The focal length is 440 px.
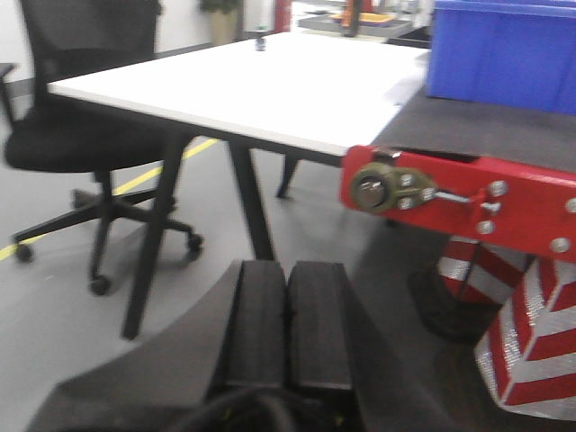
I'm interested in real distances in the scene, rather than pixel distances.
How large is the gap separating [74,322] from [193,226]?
25.94 inches

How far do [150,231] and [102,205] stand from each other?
21.85 inches

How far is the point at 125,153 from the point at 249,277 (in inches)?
58.87

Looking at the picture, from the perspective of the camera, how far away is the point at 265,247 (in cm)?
108.8

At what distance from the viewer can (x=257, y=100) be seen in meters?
0.895

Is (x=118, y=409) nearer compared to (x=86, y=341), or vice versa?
(x=118, y=409)

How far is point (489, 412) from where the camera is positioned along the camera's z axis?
123.3cm

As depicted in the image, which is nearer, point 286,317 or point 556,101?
point 286,317

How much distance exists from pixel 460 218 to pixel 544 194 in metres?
0.091

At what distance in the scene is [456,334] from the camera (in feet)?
4.851

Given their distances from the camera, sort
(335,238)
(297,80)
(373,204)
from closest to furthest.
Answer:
(373,204), (297,80), (335,238)

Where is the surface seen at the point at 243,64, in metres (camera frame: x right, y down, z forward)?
(-0.091, -0.350, 1.182)

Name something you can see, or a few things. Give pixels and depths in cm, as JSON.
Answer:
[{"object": "conveyor", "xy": [486, 135], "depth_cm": 63.9}]

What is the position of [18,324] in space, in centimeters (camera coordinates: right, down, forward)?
(-85.5, 42.3, 147.9)

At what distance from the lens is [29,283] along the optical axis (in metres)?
1.650

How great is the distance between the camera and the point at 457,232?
54.5 cm

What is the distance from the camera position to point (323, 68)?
1123 mm

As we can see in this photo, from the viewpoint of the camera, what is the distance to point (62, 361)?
1.349 meters
